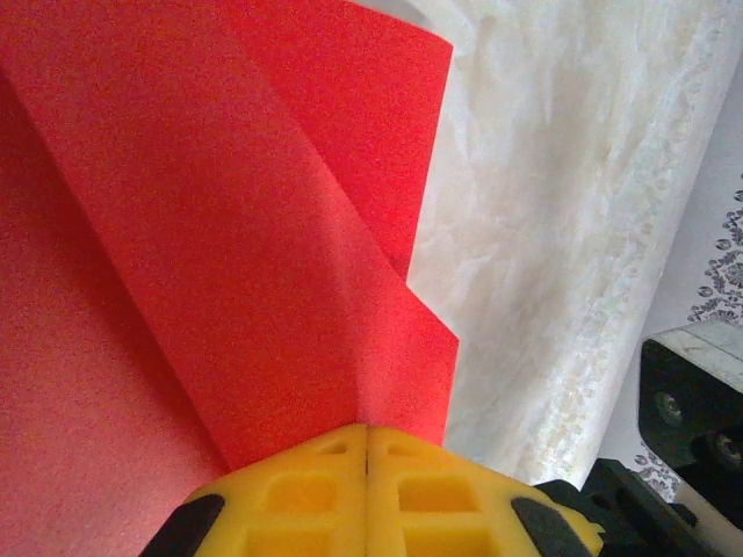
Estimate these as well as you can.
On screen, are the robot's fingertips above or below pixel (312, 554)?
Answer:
In the photo, the robot's fingertips are above pixel (312, 554).
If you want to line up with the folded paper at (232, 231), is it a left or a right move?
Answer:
Left, I think.
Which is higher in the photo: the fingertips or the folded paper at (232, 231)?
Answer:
The folded paper at (232, 231) is higher in the photo.
